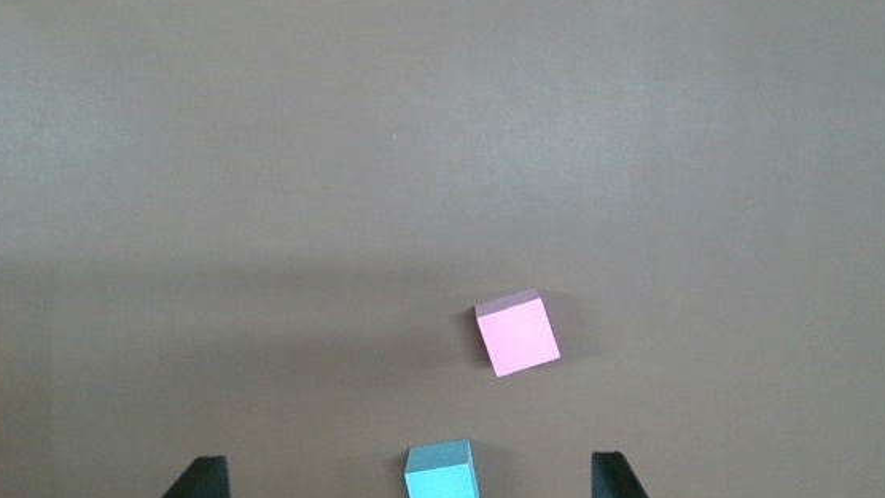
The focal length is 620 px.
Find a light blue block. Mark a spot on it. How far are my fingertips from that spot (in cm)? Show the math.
Where the fingertips would meet: at (412, 462), depth ≈ 16.4 cm
Light blue block: at (444, 486), depth ≈ 57.0 cm
Forward = object depth - fingertip depth = 57.0 - 16.4 = 40.6 cm
Right of the fingertips ≈ 0.3 cm
Down from the fingertips ≈ 17.1 cm
Distance = √(forward² + right² + down²) = √(40.6² + 0.3² + 17.1²) = 44.1 cm
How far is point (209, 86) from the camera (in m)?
0.602
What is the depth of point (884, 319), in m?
0.609
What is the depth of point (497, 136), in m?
0.601
